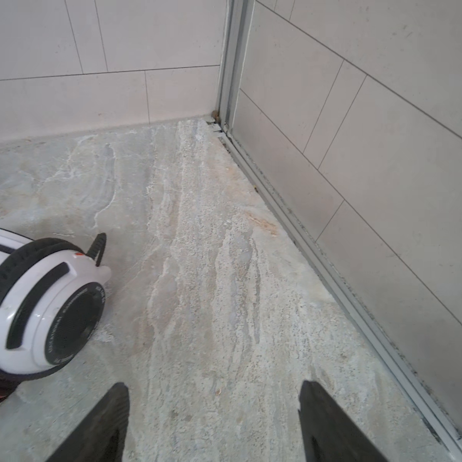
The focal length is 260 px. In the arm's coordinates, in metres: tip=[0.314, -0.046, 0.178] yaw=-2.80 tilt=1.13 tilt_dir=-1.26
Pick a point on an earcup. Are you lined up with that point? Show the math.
Earcup: pixel (46, 246)
Spot straight below the gripper: (197, 437)
Gap right in the picture ≈ -0.126 m
Gap up in the picture ≈ 0.111 m
Picture right, in the arm's axes = (cos(yaw), sin(yaw)) = (cos(-2.80), sin(-2.80)) = (-0.942, -0.335)
Picture up, in the arm's axes = (-sin(yaw), cos(yaw)) = (0.335, -0.942)
Move = gap right * picture right + gap up * picture up = -0.126 * (-0.942, -0.335) + 0.111 * (0.335, -0.942) = (0.156, -0.062) m
Goal = tip + move = (0.314, -0.046) + (0.156, -0.062) = (0.470, -0.108) m
Length of the move = sqrt(0.156^2 + (-0.062)^2) = 0.168 m
Lined up (within 0.02 m)? 0.168 >= 0.02, so no
